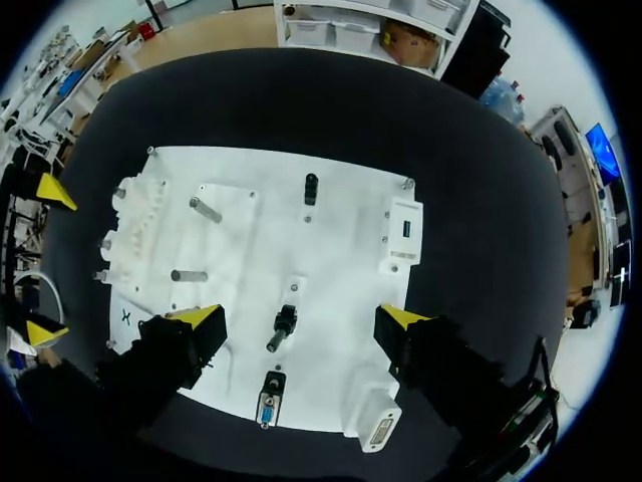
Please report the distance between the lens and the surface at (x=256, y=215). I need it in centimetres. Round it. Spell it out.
seventeen centimetres
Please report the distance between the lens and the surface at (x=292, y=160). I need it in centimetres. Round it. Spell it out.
eighteen centimetres
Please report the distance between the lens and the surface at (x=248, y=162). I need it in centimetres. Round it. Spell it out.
eighteen centimetres
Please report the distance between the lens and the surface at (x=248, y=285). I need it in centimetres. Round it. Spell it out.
sixteen centimetres
